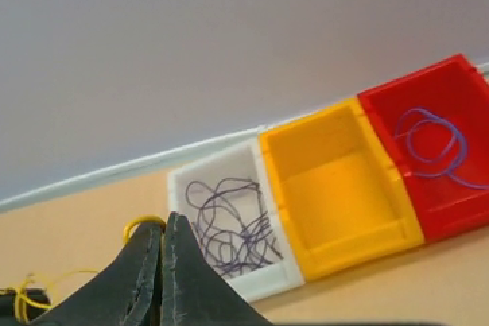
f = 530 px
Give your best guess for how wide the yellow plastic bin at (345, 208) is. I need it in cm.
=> Approximately 12.1 centimeters
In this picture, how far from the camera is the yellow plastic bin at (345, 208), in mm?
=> Approximately 596 millimeters
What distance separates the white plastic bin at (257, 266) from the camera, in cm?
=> Approximately 59.3 centimeters
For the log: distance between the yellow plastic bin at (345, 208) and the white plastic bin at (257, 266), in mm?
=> Approximately 118 millimeters
